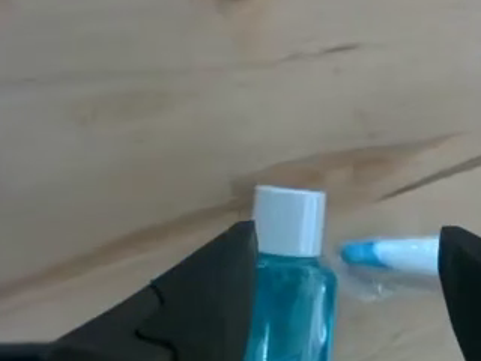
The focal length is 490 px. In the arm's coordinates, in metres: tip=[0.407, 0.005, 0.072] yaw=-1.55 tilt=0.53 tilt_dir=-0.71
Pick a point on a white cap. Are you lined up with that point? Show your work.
White cap: at (289, 221)
Going straight down, the gripper lands at: (287, 227)
Offset right in the picture: about 0.001 m
Offset up in the picture: about 0.002 m
Picture right, in the arm's axes = (cos(yaw), sin(yaw)) = (cos(-1.55), sin(-1.55)) = (0.021, -1.000)
Picture up, in the arm's axes = (-sin(yaw), cos(yaw)) = (1.000, 0.021)
Move = offset right * picture right + offset up * picture up = 0.001 * (0.021, -1.000) + 0.002 * (1.000, 0.021) = (0.002, -0.001) m
Goal = tip + move = (0.407, 0.005) + (0.002, -0.001) = (0.409, 0.004) m
Length of the move = sqrt(0.002^2 + (-0.001)^2) = 0.002 m
Lined up (within 0.02 m)? 0.002 < 0.02, so yes
